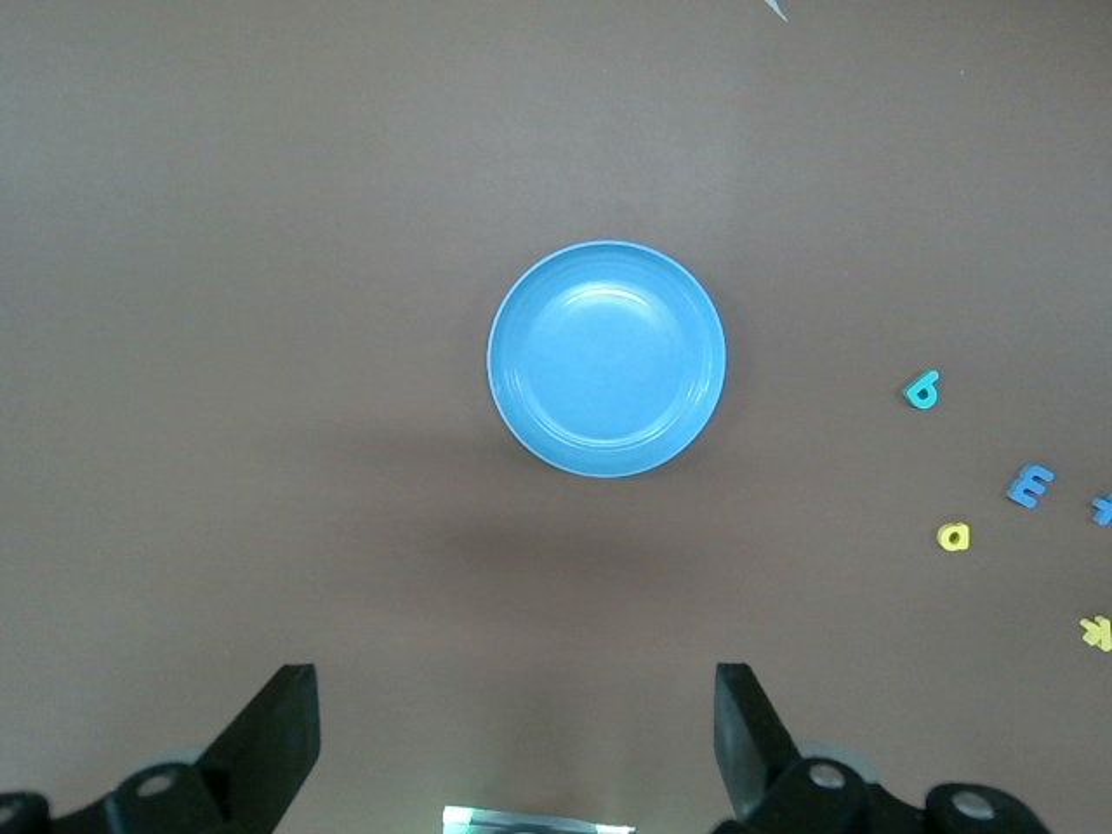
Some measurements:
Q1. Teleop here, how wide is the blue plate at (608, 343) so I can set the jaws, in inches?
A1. 8 inches

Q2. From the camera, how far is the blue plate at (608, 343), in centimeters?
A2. 57 centimeters

